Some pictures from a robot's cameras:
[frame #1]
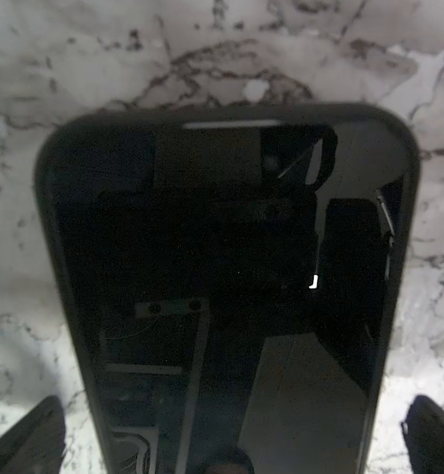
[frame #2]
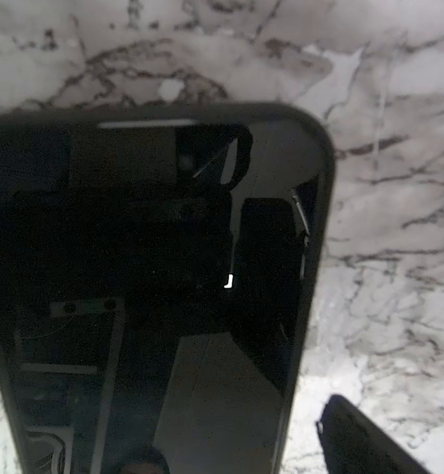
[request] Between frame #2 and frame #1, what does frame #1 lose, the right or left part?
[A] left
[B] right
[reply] B
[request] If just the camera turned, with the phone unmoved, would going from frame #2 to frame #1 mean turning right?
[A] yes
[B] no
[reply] B
